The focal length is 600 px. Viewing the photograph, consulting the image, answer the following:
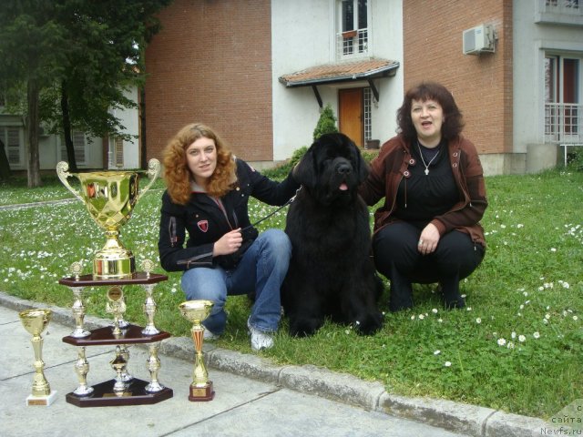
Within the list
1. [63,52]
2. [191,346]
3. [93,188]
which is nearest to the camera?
[93,188]

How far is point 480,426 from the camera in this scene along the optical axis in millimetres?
2613

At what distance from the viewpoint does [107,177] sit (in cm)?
312

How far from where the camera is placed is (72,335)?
3.13 metres

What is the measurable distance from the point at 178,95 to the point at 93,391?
20.3 metres

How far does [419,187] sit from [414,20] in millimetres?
14963

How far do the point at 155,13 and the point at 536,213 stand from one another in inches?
669

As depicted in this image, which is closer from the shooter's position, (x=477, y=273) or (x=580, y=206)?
(x=477, y=273)

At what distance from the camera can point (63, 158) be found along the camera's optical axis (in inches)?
1332

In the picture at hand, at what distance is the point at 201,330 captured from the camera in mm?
3113

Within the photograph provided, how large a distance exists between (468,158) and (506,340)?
125 centimetres

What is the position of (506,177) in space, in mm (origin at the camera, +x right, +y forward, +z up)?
(4758, 13305, 915)

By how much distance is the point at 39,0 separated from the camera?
59.1 ft

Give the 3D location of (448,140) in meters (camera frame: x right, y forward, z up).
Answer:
(1.07, 4.09, 0.53)

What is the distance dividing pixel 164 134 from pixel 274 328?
66.0 ft

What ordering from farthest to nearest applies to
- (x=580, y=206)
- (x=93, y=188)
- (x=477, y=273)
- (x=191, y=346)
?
(x=580, y=206), (x=477, y=273), (x=191, y=346), (x=93, y=188)

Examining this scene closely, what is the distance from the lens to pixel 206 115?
72.2 ft

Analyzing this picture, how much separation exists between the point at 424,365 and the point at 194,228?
159 centimetres

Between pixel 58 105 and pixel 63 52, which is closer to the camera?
pixel 63 52

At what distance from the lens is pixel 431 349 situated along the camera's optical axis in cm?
338

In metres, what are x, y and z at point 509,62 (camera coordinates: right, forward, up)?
(5.27, 14.55, 3.77)

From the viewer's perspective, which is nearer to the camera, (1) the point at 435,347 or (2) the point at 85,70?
(1) the point at 435,347

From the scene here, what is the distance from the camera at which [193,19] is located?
22.0 metres
